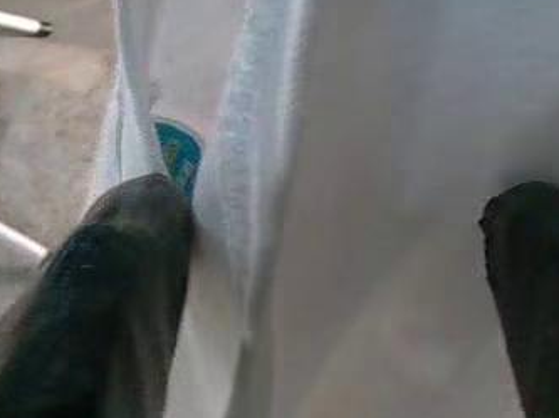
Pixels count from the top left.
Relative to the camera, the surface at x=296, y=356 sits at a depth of 106 millimetres.
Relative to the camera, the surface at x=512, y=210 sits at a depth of 85 millimetres.
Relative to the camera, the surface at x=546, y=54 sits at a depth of 87 millimetres.
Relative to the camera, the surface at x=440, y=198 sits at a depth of 97 millimetres.
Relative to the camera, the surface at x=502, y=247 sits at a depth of 86 millimetres.
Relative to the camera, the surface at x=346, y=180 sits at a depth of 93 millimetres.
